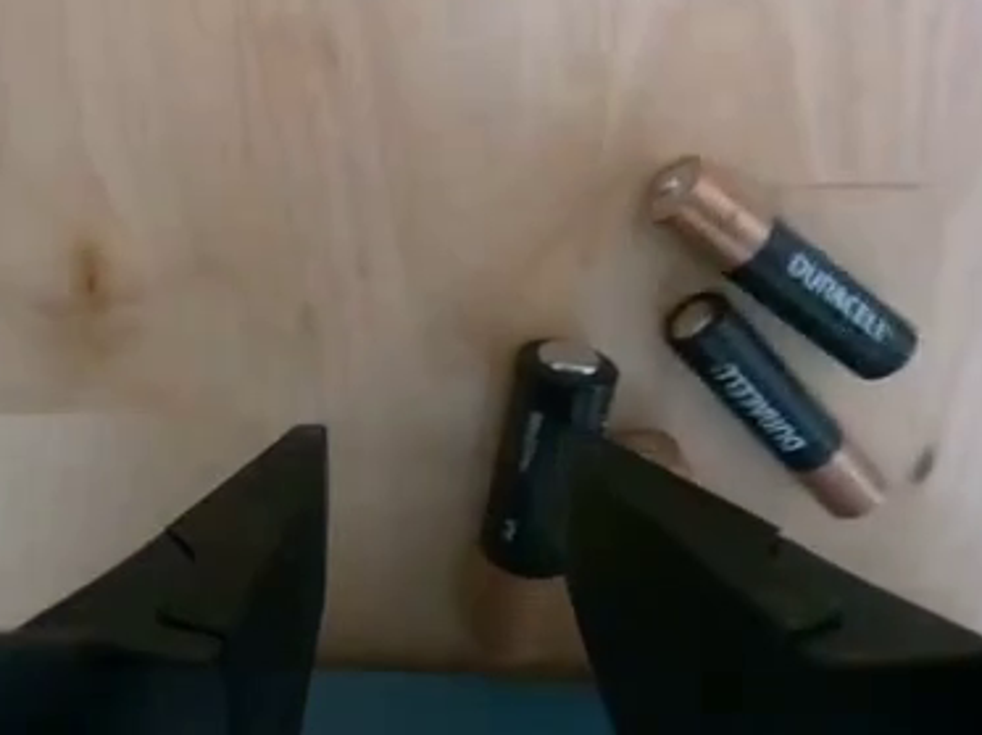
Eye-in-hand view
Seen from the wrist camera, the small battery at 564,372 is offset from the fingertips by 16 mm to the right.
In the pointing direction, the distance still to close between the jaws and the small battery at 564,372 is 11 mm.
